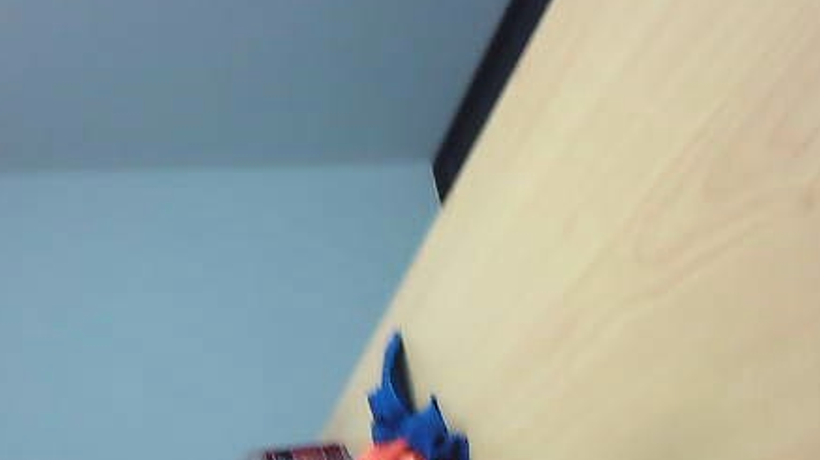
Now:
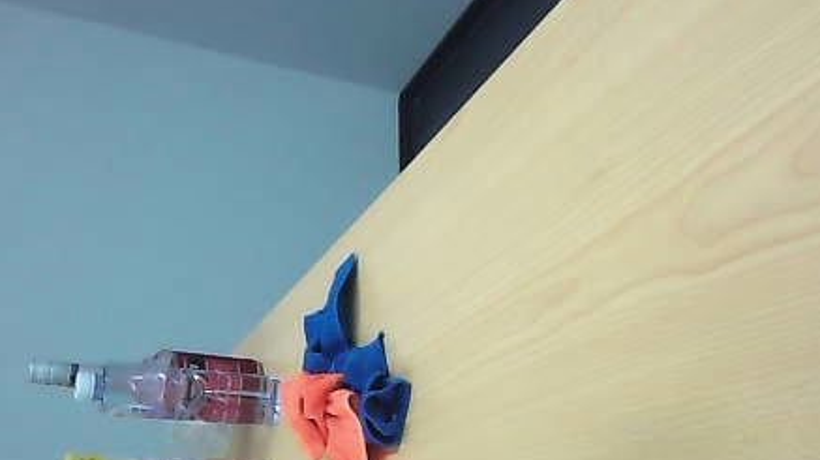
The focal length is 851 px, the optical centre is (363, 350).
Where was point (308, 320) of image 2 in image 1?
[370, 398]
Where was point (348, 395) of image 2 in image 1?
[414, 459]
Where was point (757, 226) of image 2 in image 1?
[693, 245]
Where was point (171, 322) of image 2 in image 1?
[262, 421]
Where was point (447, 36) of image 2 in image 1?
[459, 97]
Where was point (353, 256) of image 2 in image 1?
[396, 332]
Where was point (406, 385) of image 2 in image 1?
[463, 440]
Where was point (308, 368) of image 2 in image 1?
[378, 442]
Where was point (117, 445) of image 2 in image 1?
out of view
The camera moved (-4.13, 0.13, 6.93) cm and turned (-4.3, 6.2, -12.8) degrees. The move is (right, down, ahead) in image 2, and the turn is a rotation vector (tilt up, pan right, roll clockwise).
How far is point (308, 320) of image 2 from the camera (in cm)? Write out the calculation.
Same point in image 1: (370, 398)
Lens distortion: small
With the camera's turn undone = (370, 398) rotated by (4.3, -6.2, 12.8) degrees = (275, 325)
Disparity in x = 275 - 308 = -33 px
Pixels from centre = 275 - 363 = -88 px
Depth = (focal length * move right - pixels from centre * move ahead) / disparity = (851 * (-4.13) - (-88) * 6.93) / (-33) = (-3514.63 - (-609.84)) / (-33) = -2904.79 / (-33) = 88.0 cm
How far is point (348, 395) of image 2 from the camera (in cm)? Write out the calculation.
Same point in image 1: (414, 459)
Lens distortion: small
With the camera's turn undone = (414, 459) rotated by (4.3, -6.2, 12.8) degrees = (304, 393)
Disparity in x = 304 - 348 = -44 px
Pixels from centre = 304 - 363 = -59 px
Depth = (focal length * move right - pixels from centre * move ahead) / disparity = (851 * (-4.13) - (-59) * 6.93) / (-44) = (-3514.63 - (-408.87)) / (-44) = -3105.76 / (-44) = 70.6 cm
